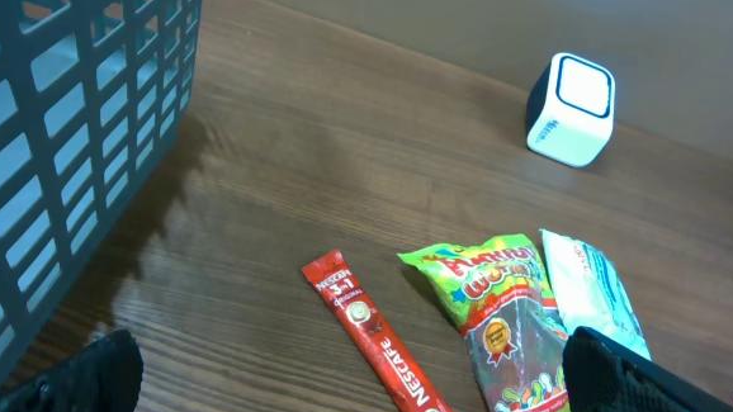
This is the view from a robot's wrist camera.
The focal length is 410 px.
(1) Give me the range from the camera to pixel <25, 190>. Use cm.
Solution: 16 centimetres.
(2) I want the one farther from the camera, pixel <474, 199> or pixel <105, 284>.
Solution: Pixel <474, 199>.
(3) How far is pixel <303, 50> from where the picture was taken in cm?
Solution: 54 centimetres.
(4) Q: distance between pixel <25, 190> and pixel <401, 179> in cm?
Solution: 31 centimetres.
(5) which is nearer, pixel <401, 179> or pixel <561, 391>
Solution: Pixel <561, 391>.
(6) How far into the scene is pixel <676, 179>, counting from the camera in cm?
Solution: 59 centimetres.
